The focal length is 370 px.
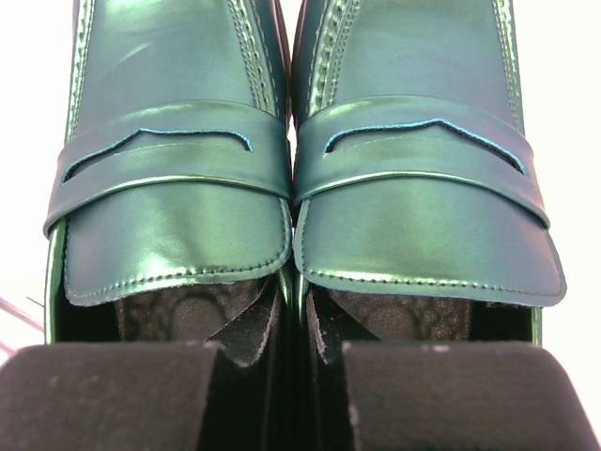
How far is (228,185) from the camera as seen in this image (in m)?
0.108

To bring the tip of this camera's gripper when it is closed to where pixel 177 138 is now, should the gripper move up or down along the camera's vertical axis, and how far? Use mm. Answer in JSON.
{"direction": "up", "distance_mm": 48}

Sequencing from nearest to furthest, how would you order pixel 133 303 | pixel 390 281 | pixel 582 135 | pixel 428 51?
1. pixel 390 281
2. pixel 428 51
3. pixel 133 303
4. pixel 582 135

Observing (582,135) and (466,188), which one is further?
(582,135)

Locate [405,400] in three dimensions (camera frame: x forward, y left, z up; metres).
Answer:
(0.031, -0.009, -0.015)

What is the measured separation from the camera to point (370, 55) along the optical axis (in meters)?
0.118

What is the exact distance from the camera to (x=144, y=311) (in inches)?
5.69

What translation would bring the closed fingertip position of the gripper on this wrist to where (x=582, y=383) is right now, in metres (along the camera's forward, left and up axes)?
(0.165, -0.247, -0.115)

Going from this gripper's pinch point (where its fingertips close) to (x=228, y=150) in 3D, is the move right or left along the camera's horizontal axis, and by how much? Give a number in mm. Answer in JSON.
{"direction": "left", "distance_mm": 19}

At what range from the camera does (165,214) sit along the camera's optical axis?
102mm

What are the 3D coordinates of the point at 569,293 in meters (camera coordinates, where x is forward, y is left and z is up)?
(0.333, -0.249, -0.062)

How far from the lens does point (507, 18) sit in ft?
0.408

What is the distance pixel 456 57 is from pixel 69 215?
0.134 metres

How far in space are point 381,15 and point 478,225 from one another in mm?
77

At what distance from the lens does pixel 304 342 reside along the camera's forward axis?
11.3 centimetres

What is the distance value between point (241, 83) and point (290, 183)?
0.123 ft

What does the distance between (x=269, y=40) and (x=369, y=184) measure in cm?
7.2

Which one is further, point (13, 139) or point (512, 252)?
point (13, 139)

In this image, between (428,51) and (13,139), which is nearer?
(428,51)

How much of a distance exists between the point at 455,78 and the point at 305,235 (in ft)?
0.227

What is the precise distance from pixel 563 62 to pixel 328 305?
1.450ft

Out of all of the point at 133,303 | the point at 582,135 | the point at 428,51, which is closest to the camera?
the point at 428,51

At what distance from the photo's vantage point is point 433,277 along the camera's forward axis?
0.295 ft

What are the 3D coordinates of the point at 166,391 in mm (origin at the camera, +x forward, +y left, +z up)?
(32, 12, -15)

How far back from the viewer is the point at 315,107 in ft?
0.400

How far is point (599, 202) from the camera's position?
354 millimetres

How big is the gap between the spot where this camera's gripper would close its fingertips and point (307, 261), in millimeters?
50
